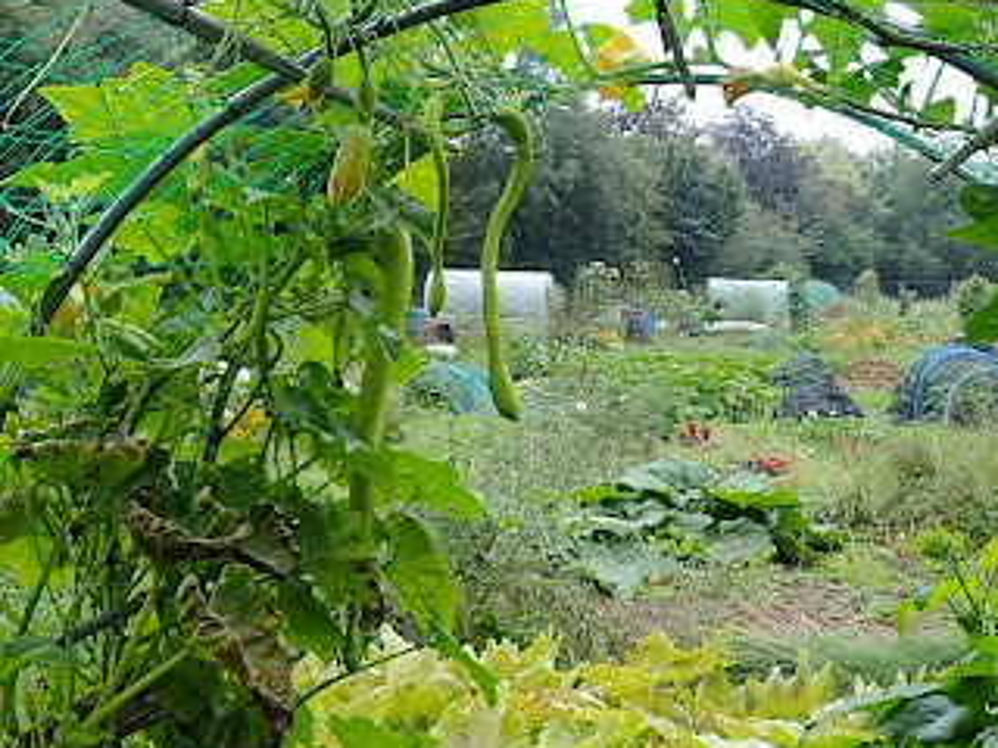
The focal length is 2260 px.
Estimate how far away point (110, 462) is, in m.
2.717
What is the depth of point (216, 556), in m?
2.600
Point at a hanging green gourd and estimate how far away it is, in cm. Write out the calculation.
Pixel: (494, 254)
Edge pixels: (500, 412), (513, 113)
Span in pixels = √((513 - 500)² + (412 - 113)²) = 299 px
True span ≈ 40.0 cm
Depth = focal length × true span / span in pixels = 2260 × 40.0 / 299 = 302.3 cm
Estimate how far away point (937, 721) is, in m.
3.087
